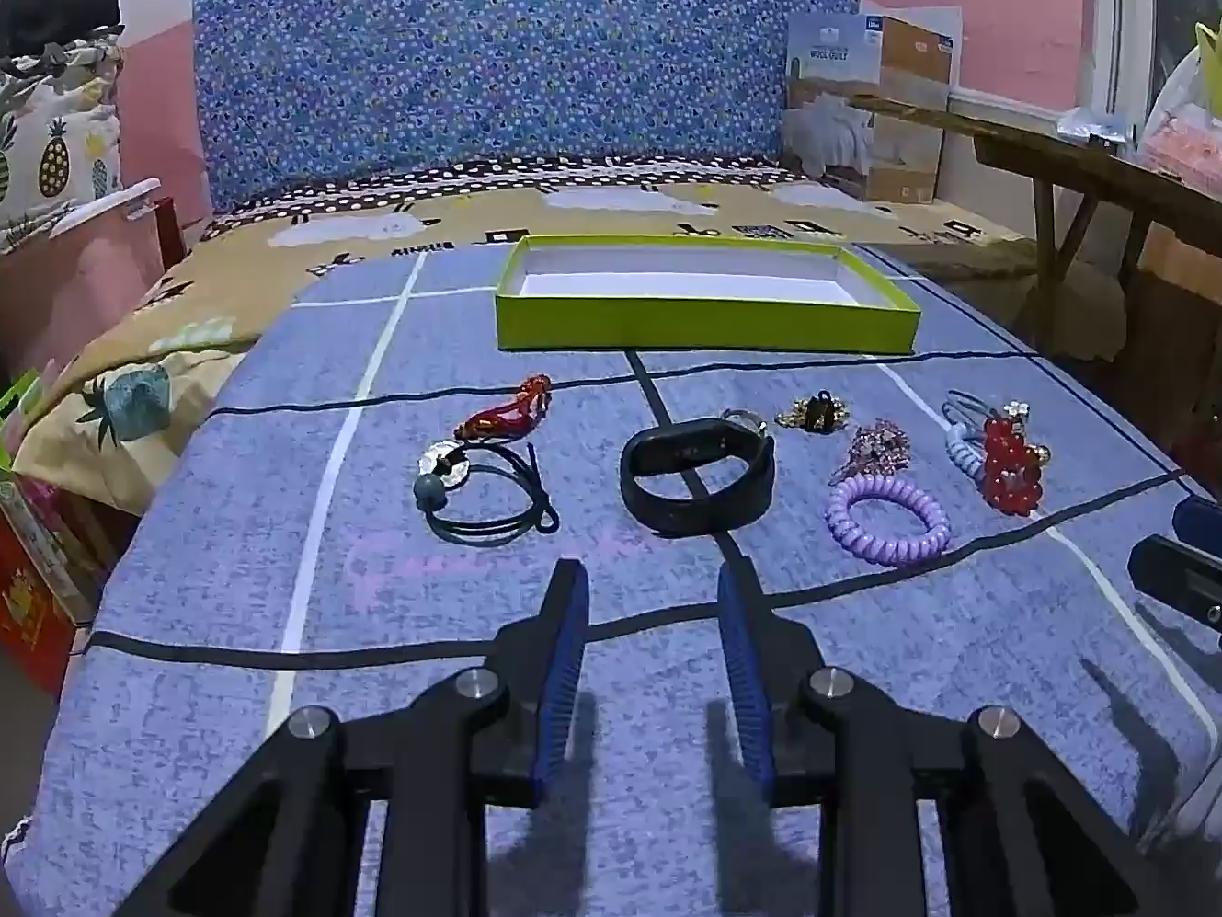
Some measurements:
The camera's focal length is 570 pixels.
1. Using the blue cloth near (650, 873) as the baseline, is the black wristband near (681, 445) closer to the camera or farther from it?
Farther
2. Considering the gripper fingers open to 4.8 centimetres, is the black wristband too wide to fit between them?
Yes
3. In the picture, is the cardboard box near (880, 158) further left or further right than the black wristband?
Right
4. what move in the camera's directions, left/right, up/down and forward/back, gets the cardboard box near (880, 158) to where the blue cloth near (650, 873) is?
59.8 centimetres left, then 80.8 centimetres down, then 116.1 centimetres back
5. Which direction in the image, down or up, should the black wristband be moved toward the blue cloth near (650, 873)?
Down
